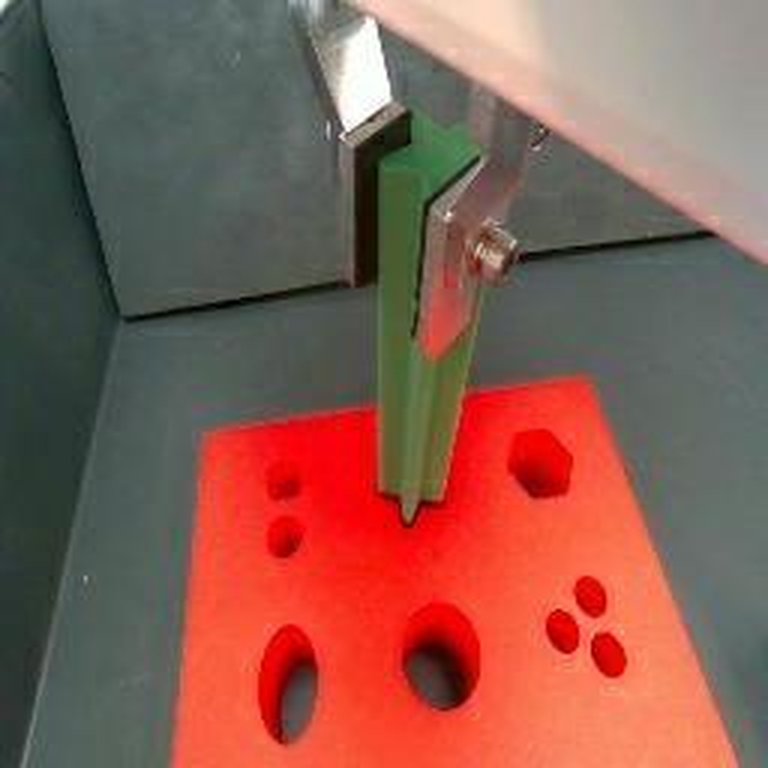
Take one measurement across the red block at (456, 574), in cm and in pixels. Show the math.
Physical span ≈ 22.7 cm
Edge pixels: (193, 574), (661, 574)
Span in the image = 661 - 193 = 468 px
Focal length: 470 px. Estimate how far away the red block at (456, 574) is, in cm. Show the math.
Depth = focal length * physical span / span in the image = 470 * 22.7 / 468 = 22.8 cm
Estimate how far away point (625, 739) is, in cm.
19.1
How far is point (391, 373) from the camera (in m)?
0.17
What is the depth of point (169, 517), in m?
0.30
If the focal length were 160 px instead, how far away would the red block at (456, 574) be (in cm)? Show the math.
Depth = focal length * physical span / span in the image = 160 * 22.7 / 468 = 7.8 cm
